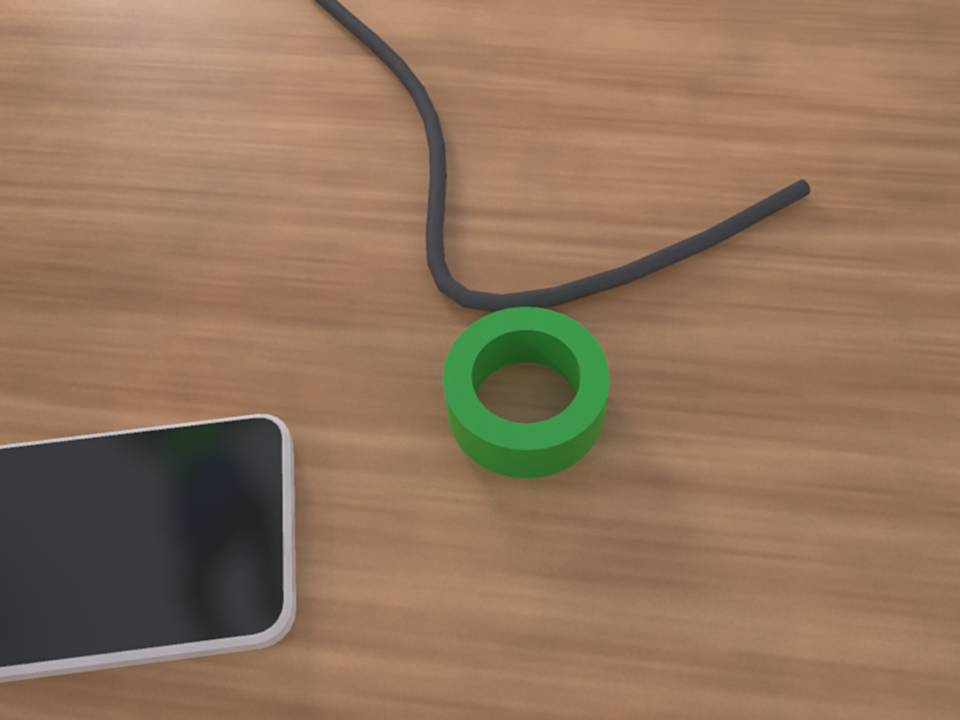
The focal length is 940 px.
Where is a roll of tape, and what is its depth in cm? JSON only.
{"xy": [534, 346], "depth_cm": 29.2}
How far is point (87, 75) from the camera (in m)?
0.38
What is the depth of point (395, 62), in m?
0.37
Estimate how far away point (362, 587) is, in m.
0.26
